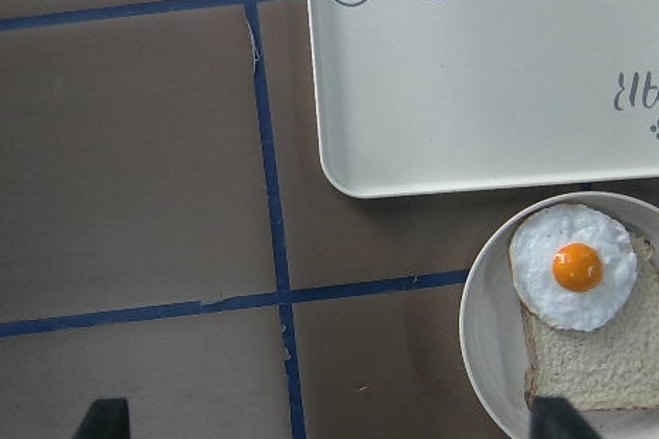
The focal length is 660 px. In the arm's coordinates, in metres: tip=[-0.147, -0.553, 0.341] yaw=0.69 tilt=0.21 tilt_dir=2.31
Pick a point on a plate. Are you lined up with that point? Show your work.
Plate: at (642, 438)
Spot straight below the gripper: (295, 299)
Error right in the picture ≈ 0.250 m
Error up in the picture ≈ -0.103 m
Picture right, in the arm's axes = (cos(yaw), sin(yaw)) = (cos(0.69), sin(0.69)) = (0.771, 0.637)
Picture up, in the arm's axes = (-sin(yaw), cos(yaw)) = (-0.637, 0.771)
Move = error right × picture right + error up × picture up = 0.250 × (0.771, 0.637) + (-0.103) × (-0.637, 0.771) = (0.258, 0.080) m
Goal = tip + move = (-0.147, -0.553) + (0.258, 0.080) = (0.111, -0.473) m
Distance to move = √(0.258² + 0.080²) = 0.270 m
Lined up (within 0.02 m)? 0.270 ≥ 0.02, so no
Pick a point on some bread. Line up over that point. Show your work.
Bread: at (617, 367)
Spot straight below the gripper: (295, 299)
Error right in the picture ≈ 0.231 m
Error up in the picture ≈ -0.051 m
Picture right, in the arm's axes = (cos(yaw), sin(yaw)) = (cos(0.69), sin(0.69)) = (0.771, 0.637)
Picture up, in the arm's axes = (-sin(yaw), cos(yaw)) = (-0.637, 0.771)
Move = error right × picture right + error up × picture up = 0.231 × (0.771, 0.637) + (-0.051) × (-0.637, 0.771) = (0.211, 0.108) m
Goal = tip + move = (-0.147, -0.553) + (0.211, 0.108) = (0.064, -0.445) m
Distance to move = √(0.211² + 0.108²) = 0.237 m
Lined up to begin with (within 0.02 m)? 0.237 ≥ 0.02, so no
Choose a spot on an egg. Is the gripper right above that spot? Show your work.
Egg: at (573, 261)
Spot straight below the gripper: (295, 299)
Error right in the picture ≈ 0.197 m
Error up in the picture ≈ 0.027 m
Picture right, in the arm's axes = (cos(yaw), sin(yaw)) = (cos(0.69), sin(0.69)) = (0.771, 0.637)
Picture up, in the arm's axes = (-sin(yaw), cos(yaw)) = (-0.637, 0.771)
Move = error right × picture right + error up × picture up = 0.197 × (0.771, 0.637) + 0.027 × (-0.637, 0.771) = (0.135, 0.146) m
Goal = tip + move = (-0.147, -0.553) + (0.135, 0.146) = (-0.012, -0.407) m
Distance to move = √(0.135² + 0.146²) = 0.199 m
Lined up (within 0.02 m)? 0.199 ≥ 0.02, so no
